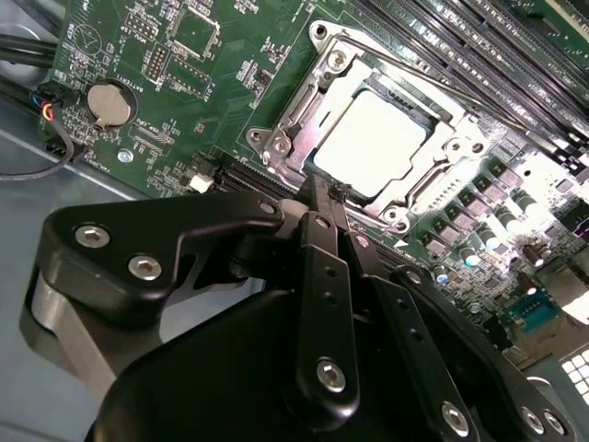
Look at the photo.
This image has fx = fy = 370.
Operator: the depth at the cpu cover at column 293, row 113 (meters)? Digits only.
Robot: 0.168
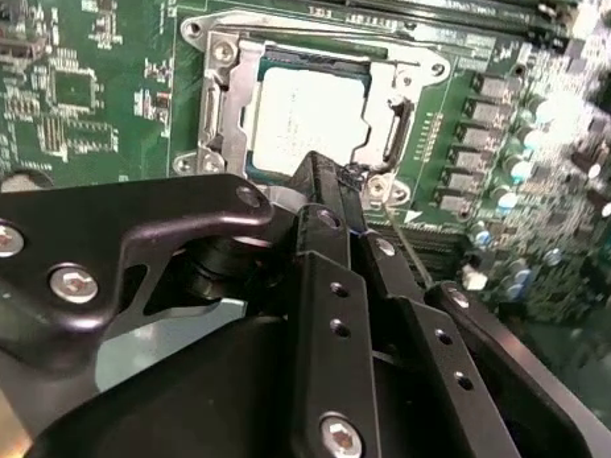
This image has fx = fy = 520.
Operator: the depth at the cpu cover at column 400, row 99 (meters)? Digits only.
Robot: 0.205
